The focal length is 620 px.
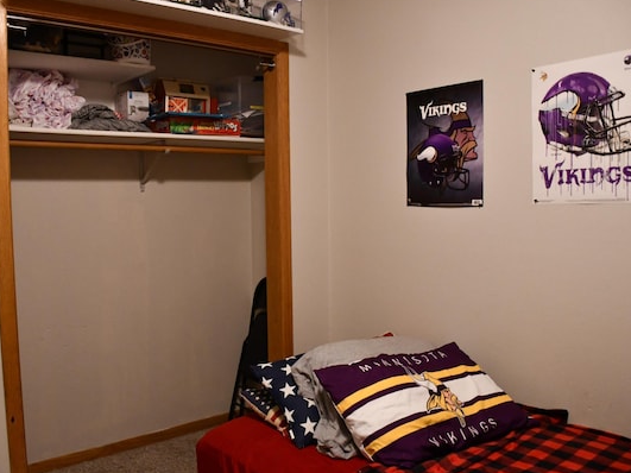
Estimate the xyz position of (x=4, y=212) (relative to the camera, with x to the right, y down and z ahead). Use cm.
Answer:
(-113, -9, 226)

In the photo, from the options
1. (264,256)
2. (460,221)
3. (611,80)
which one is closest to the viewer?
(611,80)

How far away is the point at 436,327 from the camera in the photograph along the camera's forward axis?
2.78 meters

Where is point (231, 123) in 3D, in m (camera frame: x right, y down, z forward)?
(-0.43, -0.58, 3.17)

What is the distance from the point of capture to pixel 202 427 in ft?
12.1

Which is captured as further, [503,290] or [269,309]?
[269,309]

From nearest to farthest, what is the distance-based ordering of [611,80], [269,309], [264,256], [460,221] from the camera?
[611,80] < [460,221] < [269,309] < [264,256]

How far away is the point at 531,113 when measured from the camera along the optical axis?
7.79 feet

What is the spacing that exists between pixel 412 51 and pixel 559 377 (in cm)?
151

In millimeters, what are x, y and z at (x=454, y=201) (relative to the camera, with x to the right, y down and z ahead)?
(593, -149, 2671)

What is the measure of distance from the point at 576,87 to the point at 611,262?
0.63 m

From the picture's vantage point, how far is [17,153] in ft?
9.88

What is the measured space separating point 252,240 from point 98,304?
0.99 m

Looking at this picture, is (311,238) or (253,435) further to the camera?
(311,238)

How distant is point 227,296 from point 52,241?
1064 millimetres

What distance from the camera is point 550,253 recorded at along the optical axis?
2.33 metres

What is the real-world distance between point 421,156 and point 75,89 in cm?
164

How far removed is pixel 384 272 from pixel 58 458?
6.33ft

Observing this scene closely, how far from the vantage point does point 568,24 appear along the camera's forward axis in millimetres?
2240

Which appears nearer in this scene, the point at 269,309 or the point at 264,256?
the point at 269,309

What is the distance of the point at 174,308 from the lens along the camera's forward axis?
357 centimetres

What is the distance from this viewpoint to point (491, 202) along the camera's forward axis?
8.29 feet

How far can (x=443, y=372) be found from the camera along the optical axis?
235cm
